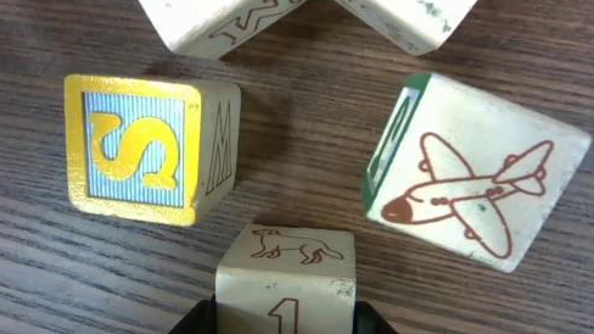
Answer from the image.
<question>If someone who confuses left with right were asked to point at the object on the right here, which would they point at, the small wooden cube near (286, 267) or the airplane cube near (476, 161)?</question>
<answer>the small wooden cube</answer>
<question>To bring the small wooden cube near (286, 267) toward the airplane cube near (476, 161), should the gripper drag it leftward in the image?</question>
<answer>no</answer>
